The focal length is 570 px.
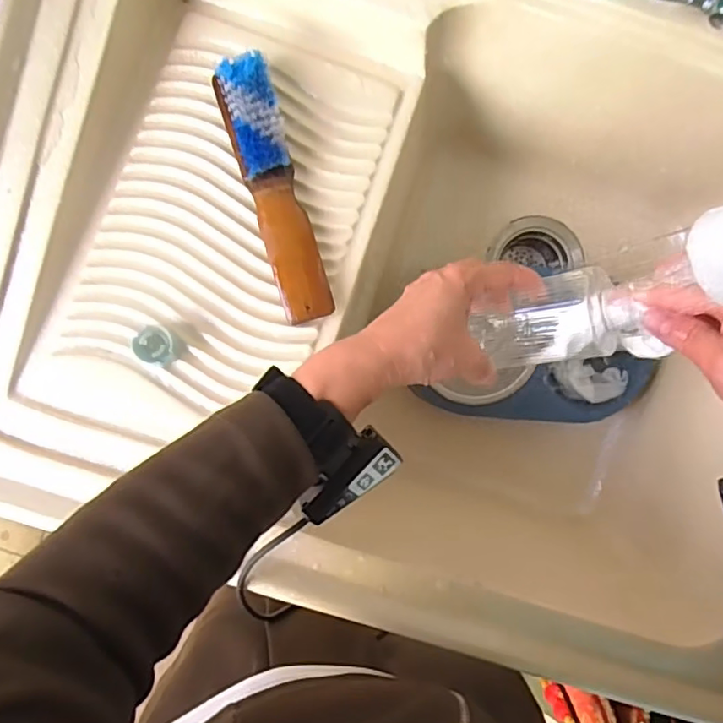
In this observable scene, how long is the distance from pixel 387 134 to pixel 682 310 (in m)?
0.27

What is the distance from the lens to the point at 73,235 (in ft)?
1.47

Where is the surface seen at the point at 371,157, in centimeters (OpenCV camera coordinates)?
(0.8, -16.5, 46.5)

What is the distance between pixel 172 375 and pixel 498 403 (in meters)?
0.33

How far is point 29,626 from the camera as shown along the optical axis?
0.24 metres

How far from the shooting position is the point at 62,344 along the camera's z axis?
438 millimetres

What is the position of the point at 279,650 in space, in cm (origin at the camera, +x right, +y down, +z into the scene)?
(-6.6, 23.0, 45.3)

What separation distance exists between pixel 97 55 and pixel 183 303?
0.610ft

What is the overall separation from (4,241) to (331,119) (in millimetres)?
262

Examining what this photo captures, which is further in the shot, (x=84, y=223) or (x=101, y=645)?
(x=84, y=223)

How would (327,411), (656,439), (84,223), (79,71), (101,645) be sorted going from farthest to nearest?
1. (656,439)
2. (84,223)
3. (79,71)
4. (327,411)
5. (101,645)

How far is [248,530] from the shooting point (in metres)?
0.31

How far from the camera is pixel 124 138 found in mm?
470

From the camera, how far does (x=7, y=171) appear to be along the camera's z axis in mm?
415

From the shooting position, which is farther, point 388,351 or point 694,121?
point 694,121

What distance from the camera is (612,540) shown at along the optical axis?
1.892 ft

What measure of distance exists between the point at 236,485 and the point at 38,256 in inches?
10.22

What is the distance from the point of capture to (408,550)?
0.58m

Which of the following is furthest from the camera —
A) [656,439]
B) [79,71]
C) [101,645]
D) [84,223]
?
[656,439]

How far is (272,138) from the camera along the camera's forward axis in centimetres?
42.9

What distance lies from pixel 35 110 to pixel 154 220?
10.6 cm

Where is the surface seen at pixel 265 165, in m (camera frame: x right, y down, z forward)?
(-0.072, -0.146, 0.431)

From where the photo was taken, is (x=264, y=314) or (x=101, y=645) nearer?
(x=101, y=645)
